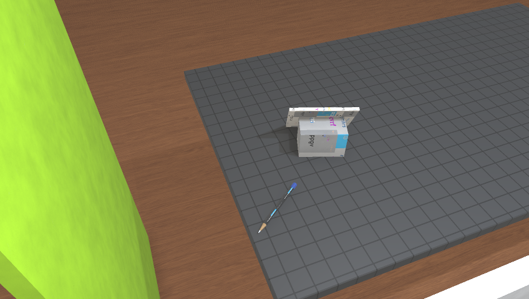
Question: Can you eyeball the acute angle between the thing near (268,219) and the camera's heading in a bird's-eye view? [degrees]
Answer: 33

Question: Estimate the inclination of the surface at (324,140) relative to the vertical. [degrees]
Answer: 0

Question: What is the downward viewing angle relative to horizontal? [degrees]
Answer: 45

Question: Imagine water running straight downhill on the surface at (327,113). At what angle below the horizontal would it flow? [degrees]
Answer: 60

